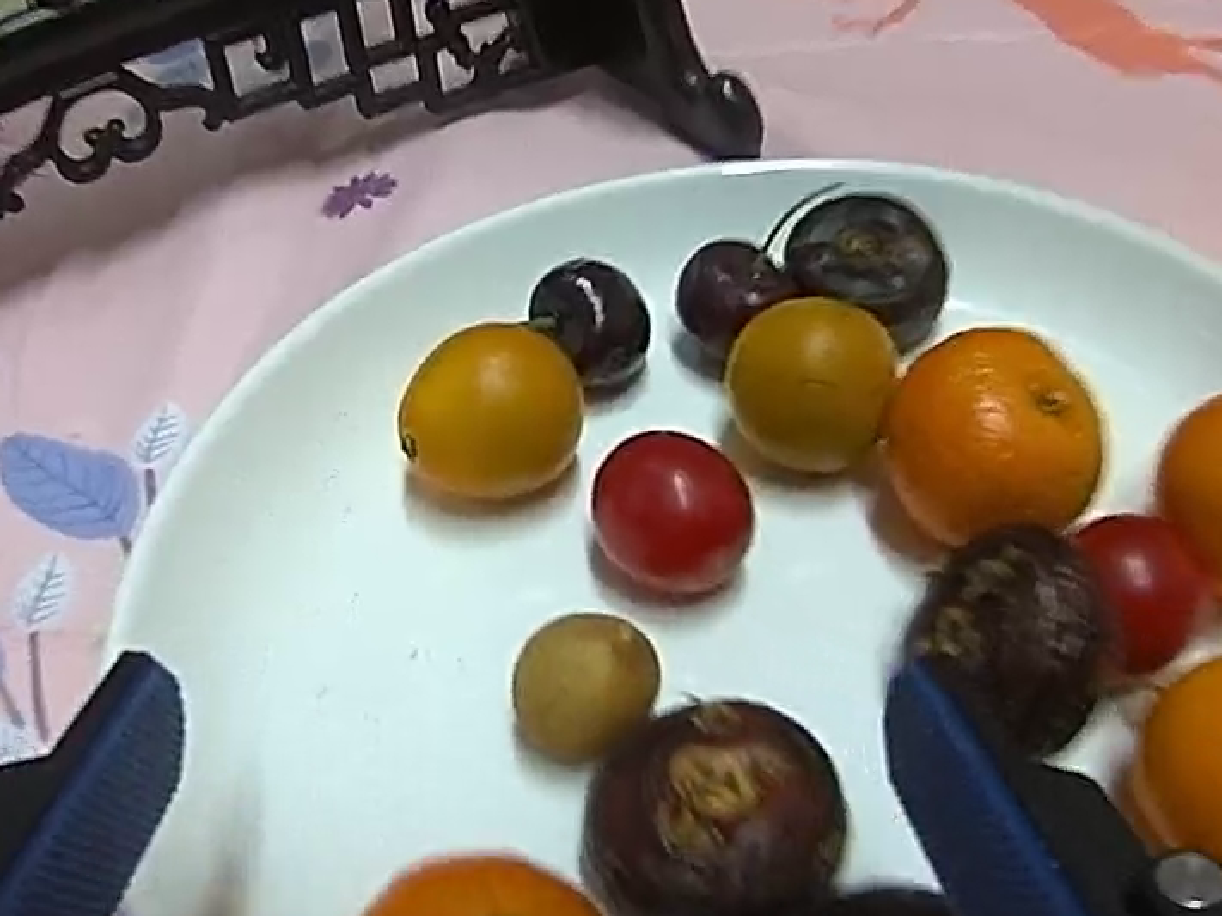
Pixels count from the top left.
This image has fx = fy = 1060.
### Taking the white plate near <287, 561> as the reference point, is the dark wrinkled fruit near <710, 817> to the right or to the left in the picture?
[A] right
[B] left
[A]

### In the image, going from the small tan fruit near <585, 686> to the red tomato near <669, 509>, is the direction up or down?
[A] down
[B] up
[B]

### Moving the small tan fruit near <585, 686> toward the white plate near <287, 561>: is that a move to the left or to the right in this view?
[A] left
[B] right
[A]

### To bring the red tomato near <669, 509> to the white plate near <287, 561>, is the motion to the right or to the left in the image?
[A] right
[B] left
[B]

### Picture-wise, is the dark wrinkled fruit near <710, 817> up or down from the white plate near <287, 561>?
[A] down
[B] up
[A]

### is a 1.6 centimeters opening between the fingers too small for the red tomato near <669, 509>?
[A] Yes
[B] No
[A]

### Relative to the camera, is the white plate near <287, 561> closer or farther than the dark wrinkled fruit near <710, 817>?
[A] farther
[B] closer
[A]

